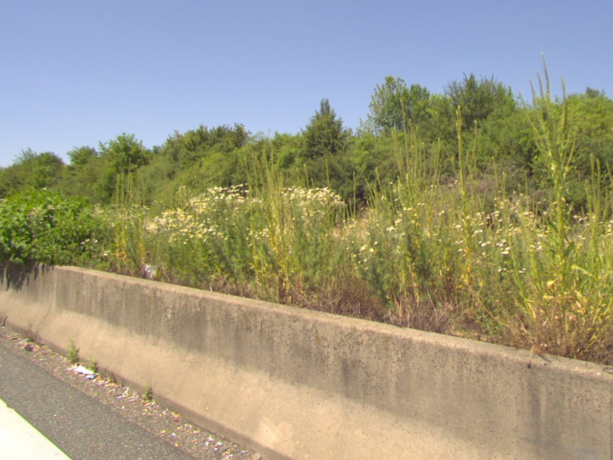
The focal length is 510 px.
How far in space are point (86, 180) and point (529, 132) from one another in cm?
5915

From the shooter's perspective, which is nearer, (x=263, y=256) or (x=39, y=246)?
(x=263, y=256)

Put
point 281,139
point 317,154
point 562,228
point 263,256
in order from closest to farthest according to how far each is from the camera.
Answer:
1. point 562,228
2. point 263,256
3. point 317,154
4. point 281,139

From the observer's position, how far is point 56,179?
81943 mm

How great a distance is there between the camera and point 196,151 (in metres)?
53.7

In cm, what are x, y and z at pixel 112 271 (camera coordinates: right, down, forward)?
(-213, 44, 592)

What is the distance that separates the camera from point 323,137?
1597 inches

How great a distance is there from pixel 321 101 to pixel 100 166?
36075 mm

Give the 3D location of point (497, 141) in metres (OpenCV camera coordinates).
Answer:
(11.19, -5.04, 28.76)

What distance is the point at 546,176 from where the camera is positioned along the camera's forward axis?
969 inches

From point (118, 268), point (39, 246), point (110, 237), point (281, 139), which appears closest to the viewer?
point (118, 268)

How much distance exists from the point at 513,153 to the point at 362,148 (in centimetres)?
1050

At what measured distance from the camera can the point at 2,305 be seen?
7.18 metres

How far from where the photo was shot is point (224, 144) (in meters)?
47.0

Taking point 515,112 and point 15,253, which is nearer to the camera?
point 15,253

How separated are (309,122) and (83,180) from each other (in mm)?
42461

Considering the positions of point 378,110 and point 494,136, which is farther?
point 378,110

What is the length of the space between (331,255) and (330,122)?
37048 millimetres

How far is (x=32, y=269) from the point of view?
676cm

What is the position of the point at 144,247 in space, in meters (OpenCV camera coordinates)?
(-1.67, 0.18, 5.53)

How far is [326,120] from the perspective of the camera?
3937 cm

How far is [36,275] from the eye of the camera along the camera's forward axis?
6653 millimetres

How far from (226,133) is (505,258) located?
5174cm
